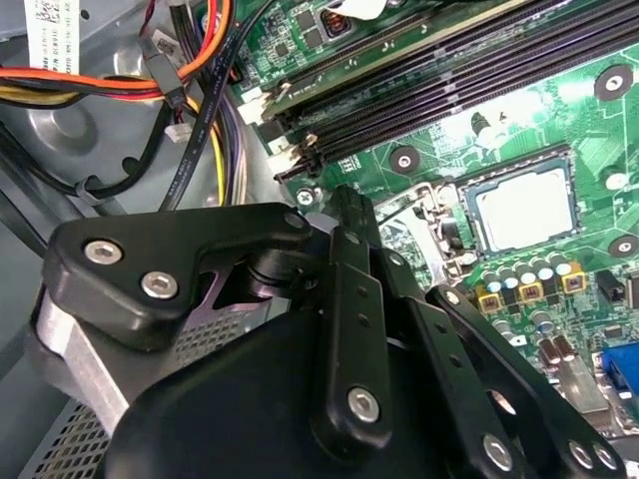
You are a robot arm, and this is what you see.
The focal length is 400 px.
Does pixel x=617, y=334 sit beyond the 100 millimetres mark from the camera?
a: Yes
b: No
a
Is pixel x=406, y=404 less than 40 millimetres away from where the picture was taken?
a: No
b: Yes
a
Pixel x=557, y=310 or pixel x=430, y=155, farther from camera?
a: pixel x=557, y=310
b: pixel x=430, y=155
a
Tell me if pixel x=339, y=127 is beyond 100 millimetres from the camera.
a: Yes
b: No
a
How far from the camera would you say pixel x=421, y=329 is?
a: 92 millimetres
b: 173 millimetres
a
Depth to pixel x=187, y=223, please.
a: 44 millimetres
b: 197 millimetres
c: 93 millimetres
d: 420 millimetres
c
Next, the distance between pixel x=187, y=223 and pixel x=421, y=329.
a: 60 millimetres
b: 117 millimetres
a
